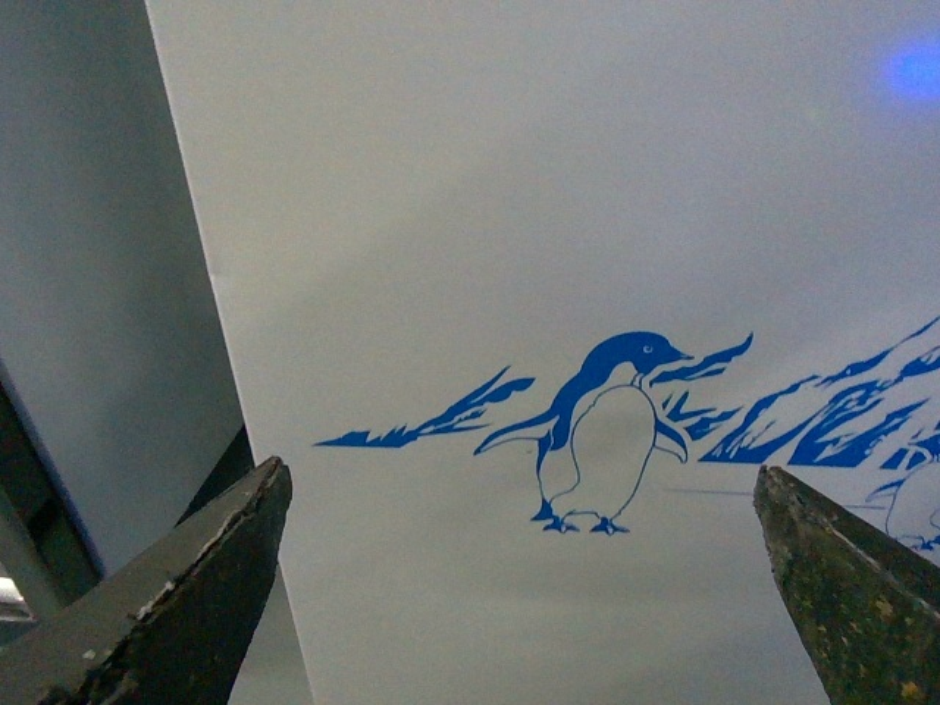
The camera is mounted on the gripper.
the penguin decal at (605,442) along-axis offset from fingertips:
0.15 metres
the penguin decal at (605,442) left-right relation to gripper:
right
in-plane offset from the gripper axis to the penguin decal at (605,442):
right 0.06 metres, down 0.10 metres
